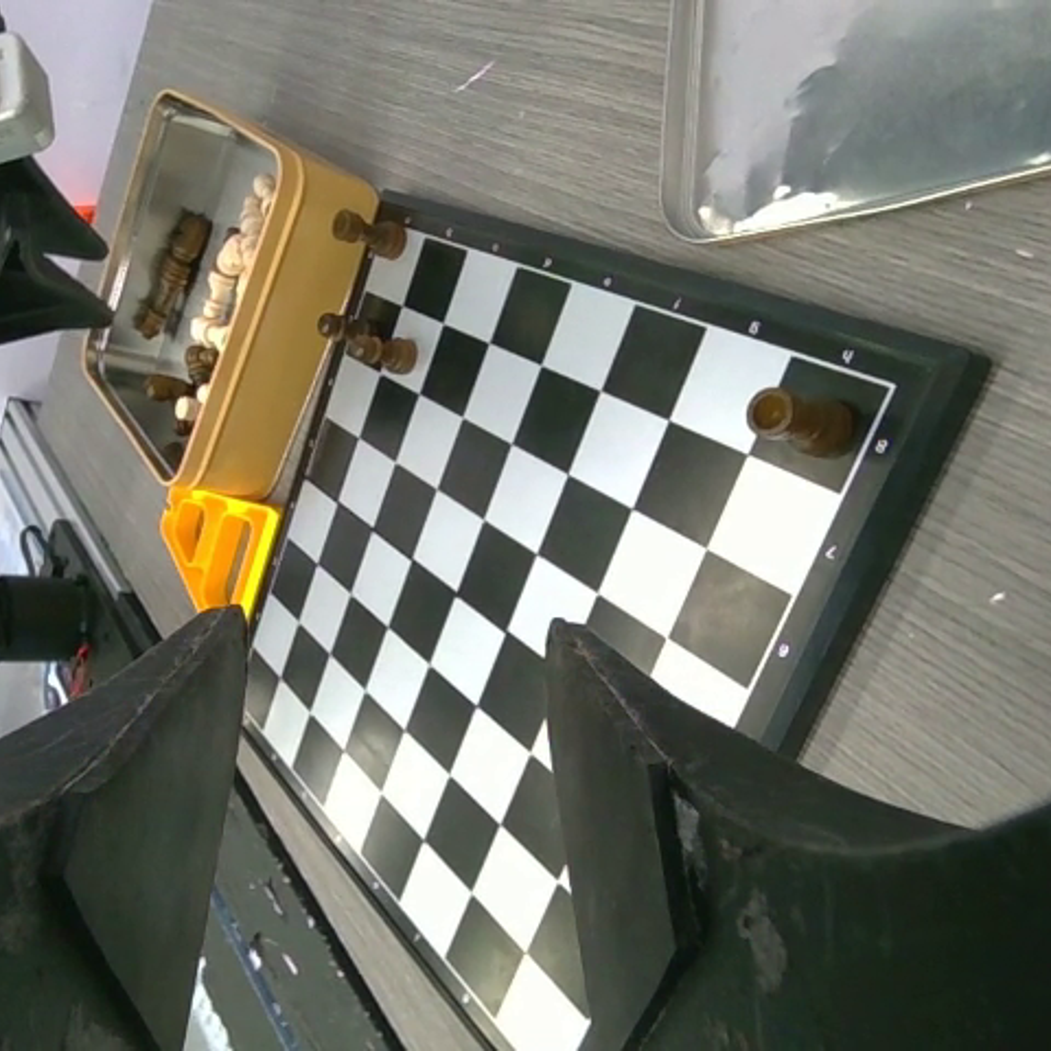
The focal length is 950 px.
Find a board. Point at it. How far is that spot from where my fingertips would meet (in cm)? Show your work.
Where the fingertips would meet: at (388, 635), depth ≈ 14.9 cm
Board: at (572, 504), depth ≈ 34.0 cm
Ahead = object depth - fingertip depth = 34.0 - 14.9 = 19.1 cm
Right of the fingertips ≈ 6.2 cm
Down from the fingertips ≈ -2.5 cm
Total distance = sqrt(ahead^2 + right^2 + down^2) = sqrt(19.1^2 + 6.2^2 + (-2.5)^2) = 20.2 cm
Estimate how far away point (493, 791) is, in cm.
35.6
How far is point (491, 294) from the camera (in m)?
0.38
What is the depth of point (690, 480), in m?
0.30
